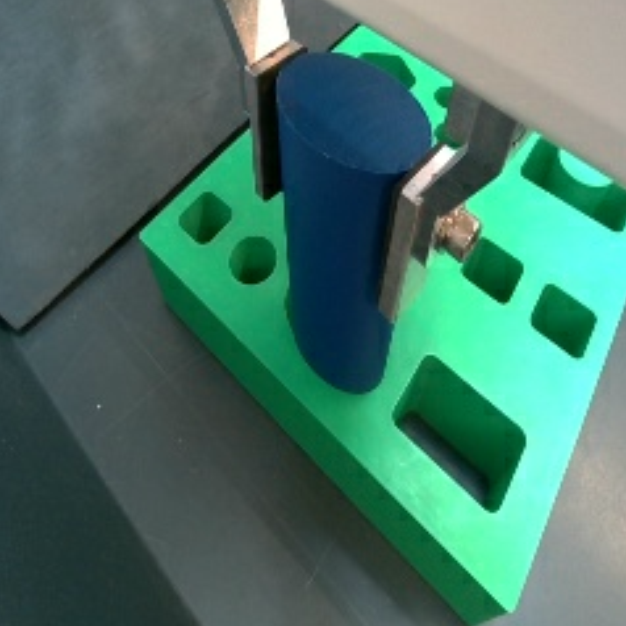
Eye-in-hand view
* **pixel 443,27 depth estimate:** 7.0 cm.
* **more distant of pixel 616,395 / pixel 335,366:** Pixel 616,395.
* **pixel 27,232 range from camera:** 26.9 cm.
